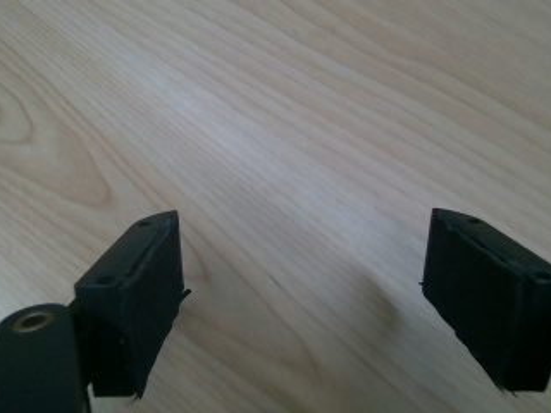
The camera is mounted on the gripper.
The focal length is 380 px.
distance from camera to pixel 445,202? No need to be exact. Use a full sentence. Pixel 445,202 is at a depth of 13 centimeters.
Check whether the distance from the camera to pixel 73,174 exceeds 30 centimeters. no
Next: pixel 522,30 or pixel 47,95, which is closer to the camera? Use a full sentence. Between pixel 522,30 and pixel 47,95, the one closer to the camera is pixel 47,95.
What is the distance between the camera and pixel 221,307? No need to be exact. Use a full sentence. In this image, the depth of pixel 221,307 is roughly 11 centimeters.
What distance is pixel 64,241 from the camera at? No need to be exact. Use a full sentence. In camera coordinates, pixel 64,241 has a depth of 11 centimeters.
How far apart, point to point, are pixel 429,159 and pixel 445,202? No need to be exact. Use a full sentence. Taking depth into account, pixel 429,159 and pixel 445,202 are 2 centimeters apart.
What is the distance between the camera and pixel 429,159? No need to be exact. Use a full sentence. The z-distance from the camera to pixel 429,159 is 14 centimeters.
